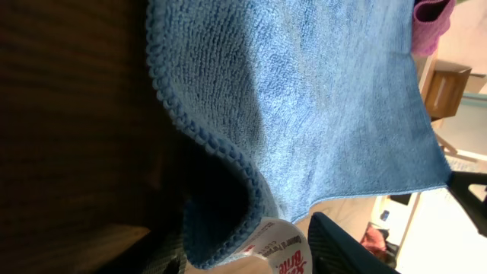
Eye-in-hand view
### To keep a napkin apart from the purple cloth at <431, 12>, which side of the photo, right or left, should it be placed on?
Left

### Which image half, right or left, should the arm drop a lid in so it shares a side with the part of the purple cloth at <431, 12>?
Right

